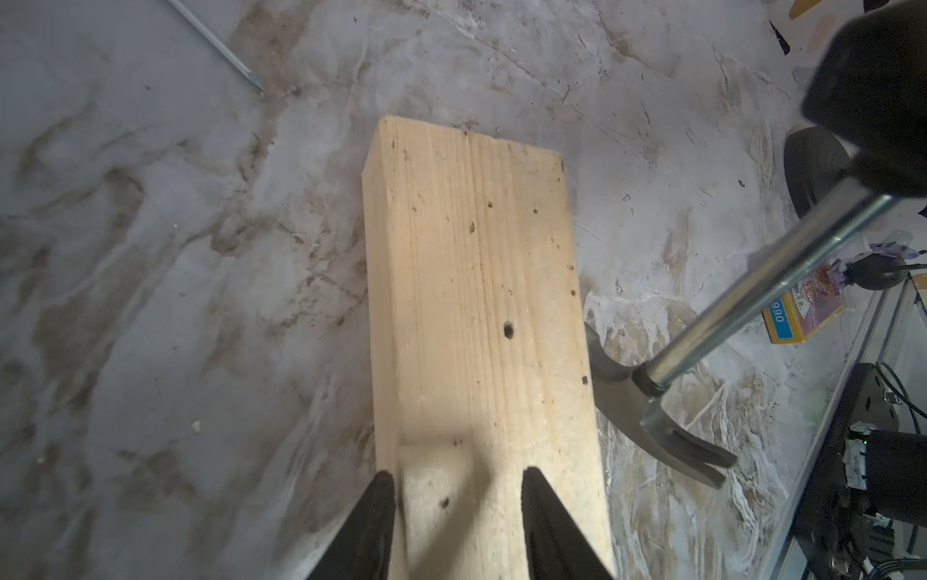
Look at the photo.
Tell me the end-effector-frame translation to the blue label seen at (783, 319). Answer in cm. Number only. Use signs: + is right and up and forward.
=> (25.2, -3.7, 15.5)
